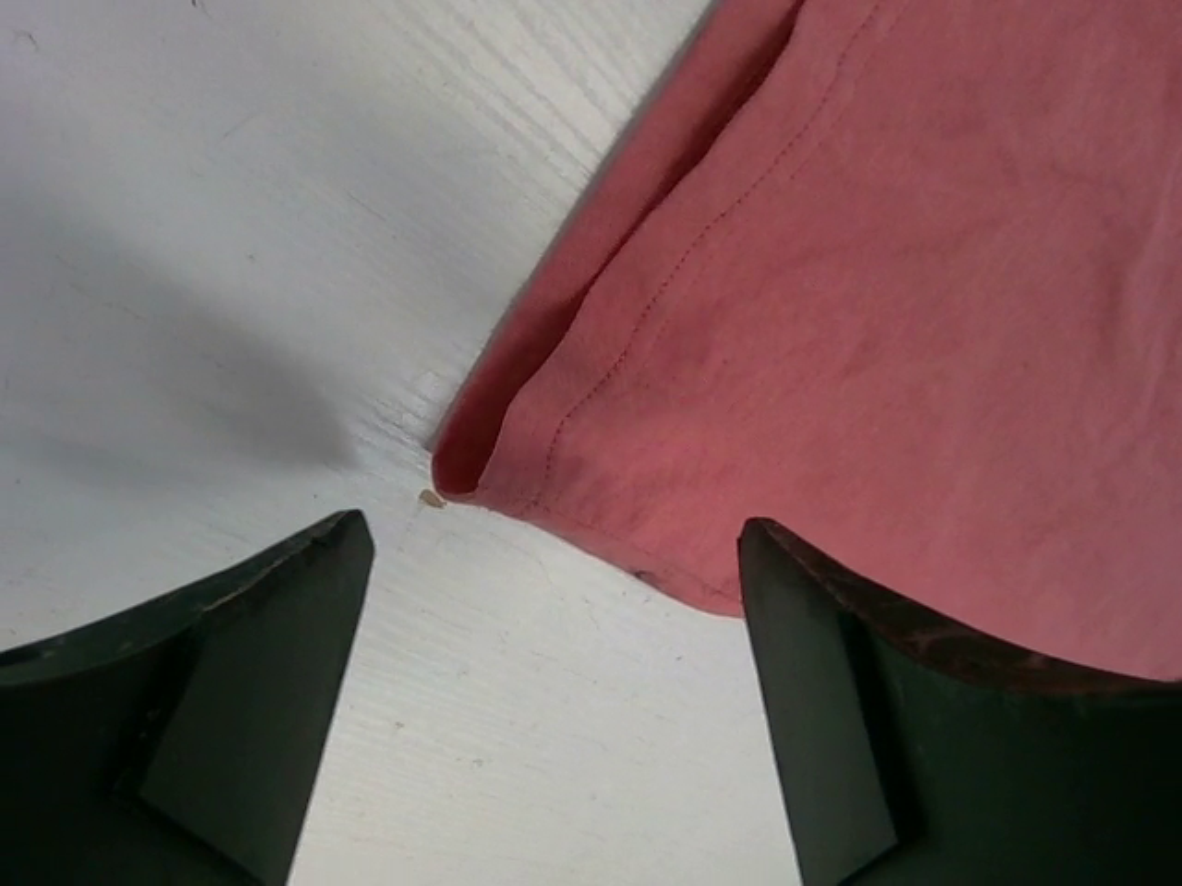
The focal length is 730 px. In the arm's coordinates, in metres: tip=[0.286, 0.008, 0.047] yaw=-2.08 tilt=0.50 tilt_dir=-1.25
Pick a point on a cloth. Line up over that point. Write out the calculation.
Cloth: pixel (859, 299)
Going straight down, the gripper lands at: (529, 493)
Gap right in the picture ≈ 0.090 m
Gap up in the picture ≈ 0.032 m
Picture right, in the arm's axes = (cos(yaw), sin(yaw)) = (cos(-2.08), sin(-2.08)) = (-0.487, -0.873)
Picture up, in the arm's axes = (-sin(yaw), cos(yaw)) = (0.873, -0.487)
Move = gap right × picture right + gap up × picture up = 0.090 × (-0.487, -0.873) + 0.032 × (0.873, -0.487) = (-0.016, -0.094) m
Target = tip + move = (0.286, 0.008) + (-0.016, -0.094) = (0.270, -0.086) m
Distance to move = √((-0.016)² + (-0.094)²) = 0.095 m
Lined up before the move (within 0.02 m)? 0.095 ≥ 0.02, so no
